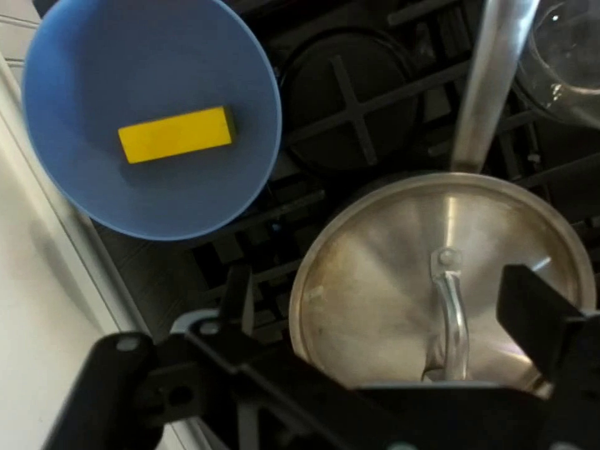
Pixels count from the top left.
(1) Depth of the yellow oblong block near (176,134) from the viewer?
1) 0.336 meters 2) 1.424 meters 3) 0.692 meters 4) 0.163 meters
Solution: 1
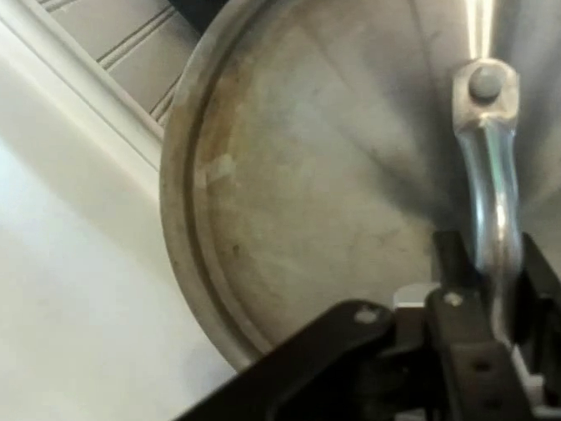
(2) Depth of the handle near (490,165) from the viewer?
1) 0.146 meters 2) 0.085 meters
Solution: 1
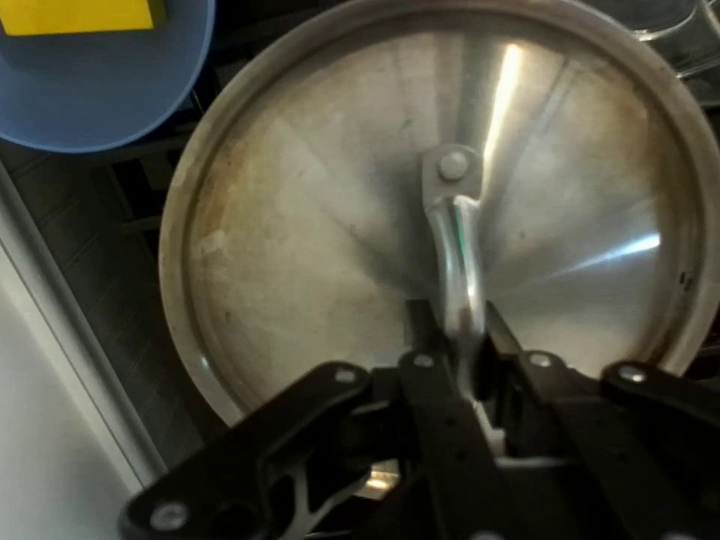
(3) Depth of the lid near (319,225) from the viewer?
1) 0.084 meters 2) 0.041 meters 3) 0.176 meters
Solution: 3
